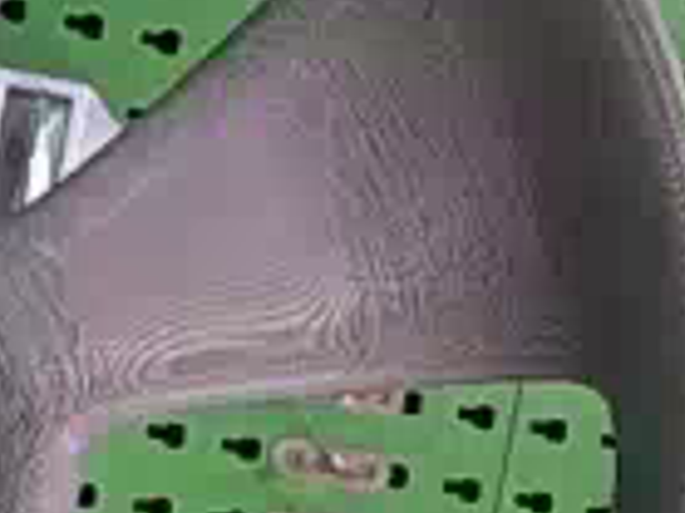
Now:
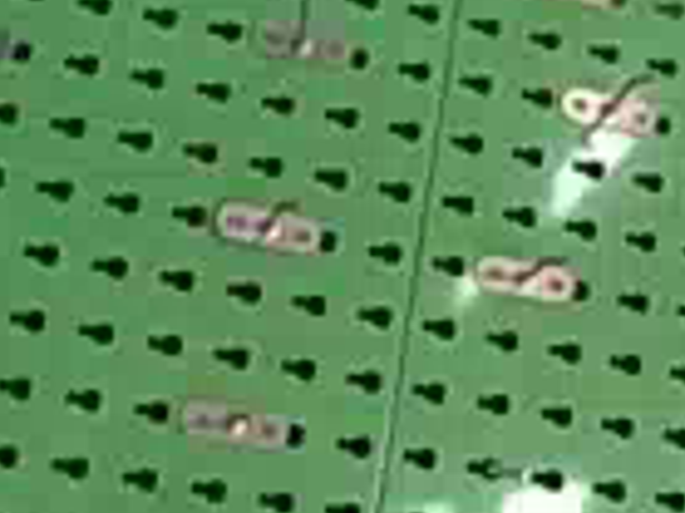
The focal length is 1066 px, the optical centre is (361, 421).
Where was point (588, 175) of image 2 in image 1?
out of view
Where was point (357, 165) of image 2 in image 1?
out of view
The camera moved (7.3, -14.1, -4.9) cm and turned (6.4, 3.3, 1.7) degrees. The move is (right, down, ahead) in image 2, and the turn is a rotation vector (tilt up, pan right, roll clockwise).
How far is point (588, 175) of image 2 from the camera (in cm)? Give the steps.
In image 1: out of view, so can't triangulate
Depth ≈ 85.6 cm
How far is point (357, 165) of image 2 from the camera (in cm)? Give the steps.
In image 1: out of view, so can't triangulate
Depth ≈ 81.4 cm
